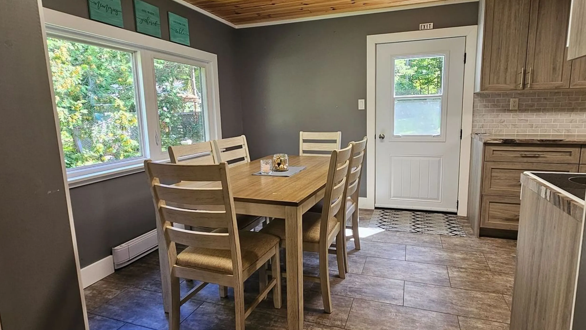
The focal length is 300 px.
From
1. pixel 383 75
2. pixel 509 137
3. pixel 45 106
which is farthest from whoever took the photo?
pixel 383 75

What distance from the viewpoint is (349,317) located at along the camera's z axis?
1760 mm

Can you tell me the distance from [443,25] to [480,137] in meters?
1.26

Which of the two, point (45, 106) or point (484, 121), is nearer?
point (45, 106)

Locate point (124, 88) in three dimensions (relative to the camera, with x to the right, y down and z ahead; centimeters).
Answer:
(-138, -63, 257)

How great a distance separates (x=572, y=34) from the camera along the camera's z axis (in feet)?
2.68

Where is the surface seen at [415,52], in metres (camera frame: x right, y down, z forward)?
(1.35, -1.23, 3.16)

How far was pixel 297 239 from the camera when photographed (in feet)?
4.79

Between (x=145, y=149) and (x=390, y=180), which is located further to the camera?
(x=390, y=180)

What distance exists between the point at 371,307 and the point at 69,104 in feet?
7.92

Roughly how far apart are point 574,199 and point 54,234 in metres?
1.52

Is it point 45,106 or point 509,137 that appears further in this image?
point 509,137

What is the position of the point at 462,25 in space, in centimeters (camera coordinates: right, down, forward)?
(176, -144, 297)

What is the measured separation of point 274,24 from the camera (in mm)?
3664

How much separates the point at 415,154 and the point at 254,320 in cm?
247

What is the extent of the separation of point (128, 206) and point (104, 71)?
1.08 meters

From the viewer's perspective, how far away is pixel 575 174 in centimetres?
110

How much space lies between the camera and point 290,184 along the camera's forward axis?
5.77ft

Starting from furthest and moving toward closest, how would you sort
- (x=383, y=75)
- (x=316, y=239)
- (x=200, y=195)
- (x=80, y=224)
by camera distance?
1. (x=383, y=75)
2. (x=80, y=224)
3. (x=316, y=239)
4. (x=200, y=195)

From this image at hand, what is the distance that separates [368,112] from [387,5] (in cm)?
115

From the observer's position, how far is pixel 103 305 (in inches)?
78.9

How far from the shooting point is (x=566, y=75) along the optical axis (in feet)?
8.15

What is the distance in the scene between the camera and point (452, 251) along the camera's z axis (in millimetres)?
2490
